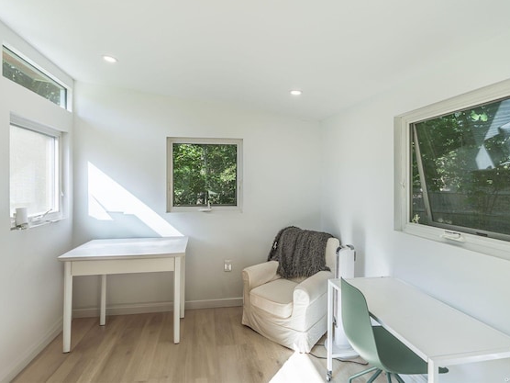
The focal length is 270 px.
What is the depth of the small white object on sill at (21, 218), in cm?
204.3
